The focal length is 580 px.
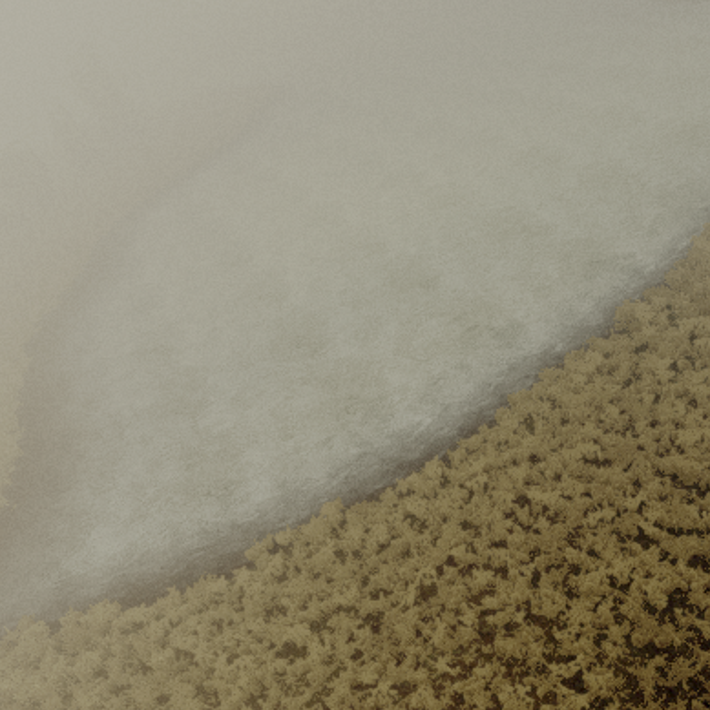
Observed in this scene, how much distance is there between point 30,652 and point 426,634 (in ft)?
32.4

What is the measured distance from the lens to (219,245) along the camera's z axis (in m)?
34.1

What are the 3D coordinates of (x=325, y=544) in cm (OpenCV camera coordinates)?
(-70, 482, 1430)

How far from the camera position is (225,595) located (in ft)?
45.1

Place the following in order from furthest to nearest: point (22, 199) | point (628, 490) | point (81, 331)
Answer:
point (22, 199) → point (81, 331) → point (628, 490)

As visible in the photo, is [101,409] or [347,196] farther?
[347,196]

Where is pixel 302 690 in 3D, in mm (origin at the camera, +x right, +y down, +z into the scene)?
(-1065, 6808, 11073)

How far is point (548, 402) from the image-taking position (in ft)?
50.9

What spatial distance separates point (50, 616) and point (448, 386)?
1281 cm

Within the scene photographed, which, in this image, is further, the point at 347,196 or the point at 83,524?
the point at 347,196

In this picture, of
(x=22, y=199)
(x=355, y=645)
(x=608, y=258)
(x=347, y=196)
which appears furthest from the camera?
(x=22, y=199)

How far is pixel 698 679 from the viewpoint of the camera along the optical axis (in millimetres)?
9035

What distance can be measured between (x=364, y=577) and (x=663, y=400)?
340 inches

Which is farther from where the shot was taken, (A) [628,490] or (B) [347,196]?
(B) [347,196]

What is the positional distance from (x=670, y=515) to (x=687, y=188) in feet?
55.2

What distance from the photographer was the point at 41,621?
14621 mm

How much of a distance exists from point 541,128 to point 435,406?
23.3 m
